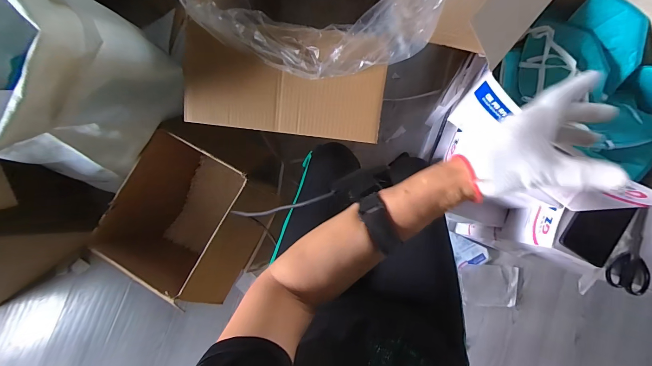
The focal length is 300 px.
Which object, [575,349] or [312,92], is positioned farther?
[575,349]

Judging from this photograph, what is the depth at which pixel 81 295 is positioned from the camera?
1.07 metres

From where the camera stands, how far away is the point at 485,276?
1024mm

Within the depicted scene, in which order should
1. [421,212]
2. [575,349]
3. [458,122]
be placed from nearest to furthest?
[421,212] < [458,122] < [575,349]

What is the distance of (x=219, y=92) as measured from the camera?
1.956 feet

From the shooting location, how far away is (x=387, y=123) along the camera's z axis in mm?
1103

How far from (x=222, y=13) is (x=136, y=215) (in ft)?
2.00

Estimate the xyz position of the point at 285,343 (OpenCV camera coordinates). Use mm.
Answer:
(-37, 148, 280)

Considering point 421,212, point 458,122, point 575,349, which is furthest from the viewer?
point 575,349

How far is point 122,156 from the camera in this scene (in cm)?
77.0

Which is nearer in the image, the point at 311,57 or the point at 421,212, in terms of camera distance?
the point at 421,212

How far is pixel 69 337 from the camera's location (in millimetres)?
1064

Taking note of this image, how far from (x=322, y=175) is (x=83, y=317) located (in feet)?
3.50

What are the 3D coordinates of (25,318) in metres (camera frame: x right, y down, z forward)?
(-1.050, 0.473, 1.064)

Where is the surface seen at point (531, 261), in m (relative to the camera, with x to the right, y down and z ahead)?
(0.694, 0.267, 1.030)

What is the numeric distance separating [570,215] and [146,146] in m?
0.92

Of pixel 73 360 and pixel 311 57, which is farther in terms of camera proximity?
pixel 73 360

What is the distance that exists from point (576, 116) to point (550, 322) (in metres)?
1.01

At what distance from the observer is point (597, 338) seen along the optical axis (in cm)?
100.4

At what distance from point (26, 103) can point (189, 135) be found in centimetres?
35.4

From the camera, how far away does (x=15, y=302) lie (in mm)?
1001

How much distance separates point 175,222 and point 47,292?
52.2cm

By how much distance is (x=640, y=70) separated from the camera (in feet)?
1.43
